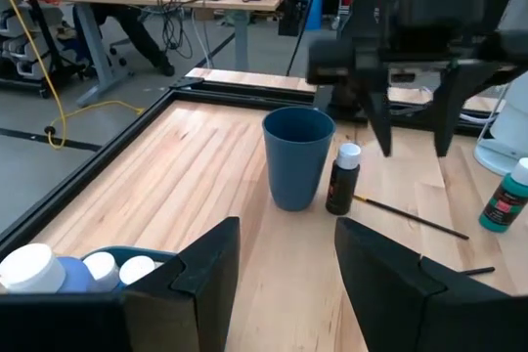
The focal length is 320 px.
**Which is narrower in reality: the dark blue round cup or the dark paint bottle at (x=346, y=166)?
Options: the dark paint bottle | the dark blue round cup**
the dark paint bottle

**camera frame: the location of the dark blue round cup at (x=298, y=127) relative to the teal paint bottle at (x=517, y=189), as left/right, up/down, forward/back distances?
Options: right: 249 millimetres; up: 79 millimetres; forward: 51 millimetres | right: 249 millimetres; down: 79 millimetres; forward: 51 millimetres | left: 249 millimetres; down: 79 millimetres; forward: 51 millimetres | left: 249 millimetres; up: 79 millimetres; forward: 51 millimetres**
left: 249 millimetres; up: 79 millimetres; forward: 51 millimetres

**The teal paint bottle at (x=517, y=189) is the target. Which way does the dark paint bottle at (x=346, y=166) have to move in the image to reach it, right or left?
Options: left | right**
right

